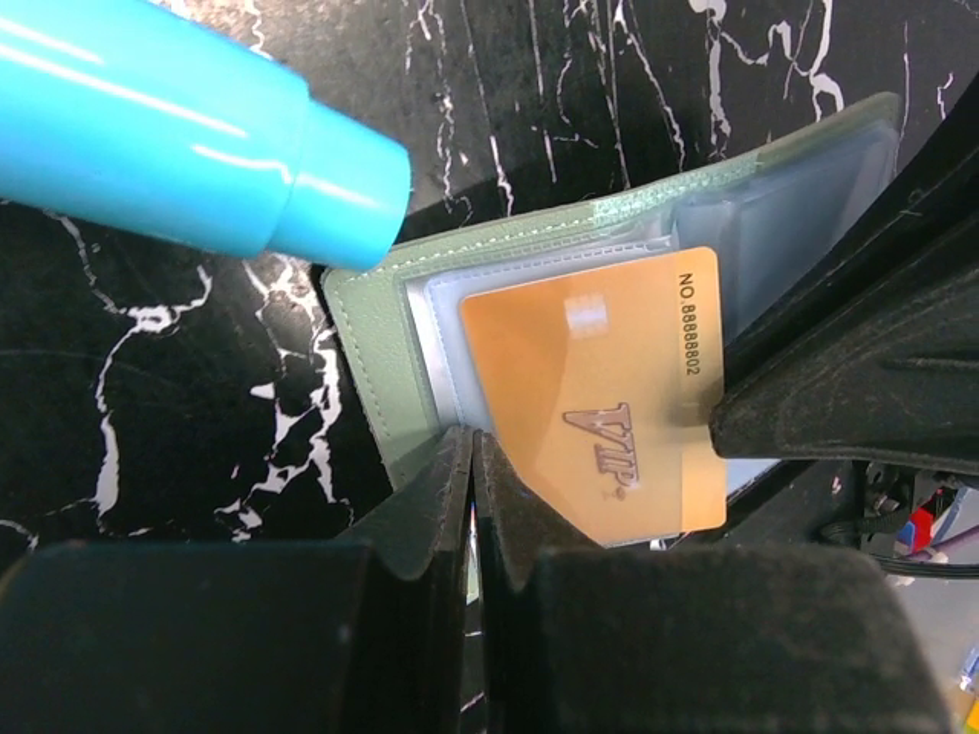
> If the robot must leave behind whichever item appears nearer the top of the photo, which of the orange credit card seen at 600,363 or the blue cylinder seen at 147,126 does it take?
The orange credit card.
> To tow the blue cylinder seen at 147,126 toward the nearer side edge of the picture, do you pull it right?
No.
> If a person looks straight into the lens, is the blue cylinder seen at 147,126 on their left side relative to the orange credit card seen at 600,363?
No.
